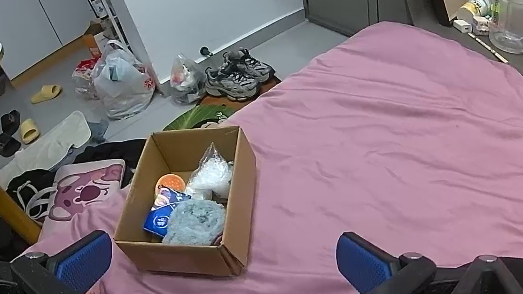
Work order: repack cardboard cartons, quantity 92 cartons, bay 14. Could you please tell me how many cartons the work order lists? The work order lists 92 cartons.
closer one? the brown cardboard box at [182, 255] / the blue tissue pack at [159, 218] It's the brown cardboard box.
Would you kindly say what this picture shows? It shows a robot's grippers over a pink-covered bed with an open box of assorted items on it, in a lived-in room.
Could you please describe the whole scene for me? An open cardboard box holding several items sits on a surface covered with a pink sheet, with two blue-padded gripper parts at the lower edge of the view. Beyond it, shoes, plastic bags and other belongings are spread over the floor of a room. A few more items rest on a dark surface at the upper right.
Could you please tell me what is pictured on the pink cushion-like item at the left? A cartoon animal face
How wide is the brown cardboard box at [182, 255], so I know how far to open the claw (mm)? 178 millimetres or so.
